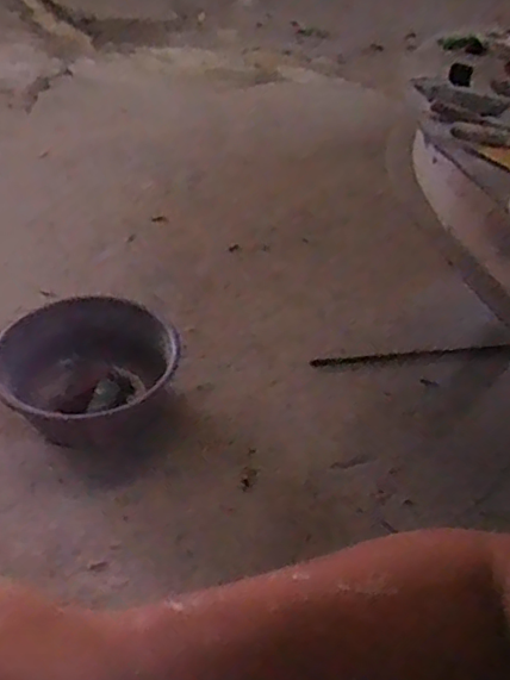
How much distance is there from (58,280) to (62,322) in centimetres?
48.3

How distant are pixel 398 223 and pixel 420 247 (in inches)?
3.21

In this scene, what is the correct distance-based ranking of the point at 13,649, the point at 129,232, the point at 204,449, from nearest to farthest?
the point at 13,649 → the point at 204,449 → the point at 129,232

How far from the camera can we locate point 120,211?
1833mm

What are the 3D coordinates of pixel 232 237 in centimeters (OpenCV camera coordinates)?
(-5.9, -27.3, 185.9)

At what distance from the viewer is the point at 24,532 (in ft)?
3.787

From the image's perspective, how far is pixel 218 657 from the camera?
377 millimetres

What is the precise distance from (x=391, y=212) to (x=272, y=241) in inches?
12.47

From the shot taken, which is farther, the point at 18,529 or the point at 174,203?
the point at 174,203

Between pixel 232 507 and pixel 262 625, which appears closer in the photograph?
pixel 262 625

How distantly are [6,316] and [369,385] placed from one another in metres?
0.840

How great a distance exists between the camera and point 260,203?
189.5 centimetres

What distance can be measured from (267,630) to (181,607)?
0.176 ft

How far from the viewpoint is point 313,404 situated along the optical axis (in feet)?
4.710

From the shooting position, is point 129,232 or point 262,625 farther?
point 129,232

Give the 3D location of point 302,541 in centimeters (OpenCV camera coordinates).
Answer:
(8.3, 35.7, 119.1)

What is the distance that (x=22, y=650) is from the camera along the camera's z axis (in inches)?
13.07

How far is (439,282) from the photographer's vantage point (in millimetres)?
1676

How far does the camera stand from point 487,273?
1.036 meters

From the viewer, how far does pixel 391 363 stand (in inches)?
60.04

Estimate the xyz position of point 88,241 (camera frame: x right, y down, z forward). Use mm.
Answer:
(-434, -256, 1805)

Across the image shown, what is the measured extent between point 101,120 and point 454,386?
1.415m

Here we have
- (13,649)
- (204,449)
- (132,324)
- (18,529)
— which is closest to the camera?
(13,649)
